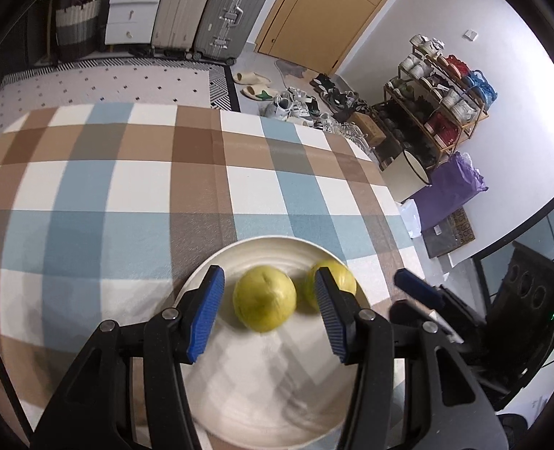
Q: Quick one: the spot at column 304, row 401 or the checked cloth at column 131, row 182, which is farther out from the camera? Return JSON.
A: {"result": "checked cloth at column 131, row 182"}
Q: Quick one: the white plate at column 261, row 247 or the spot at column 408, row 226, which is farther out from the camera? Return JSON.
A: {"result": "spot at column 408, row 226"}
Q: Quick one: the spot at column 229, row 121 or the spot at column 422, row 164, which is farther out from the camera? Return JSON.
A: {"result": "spot at column 422, row 164"}
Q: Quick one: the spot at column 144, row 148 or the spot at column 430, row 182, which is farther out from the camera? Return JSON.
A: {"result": "spot at column 430, row 182"}
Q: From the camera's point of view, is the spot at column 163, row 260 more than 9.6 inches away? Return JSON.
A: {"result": false}
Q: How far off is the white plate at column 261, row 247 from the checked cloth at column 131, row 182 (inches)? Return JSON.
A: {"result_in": 6.5}
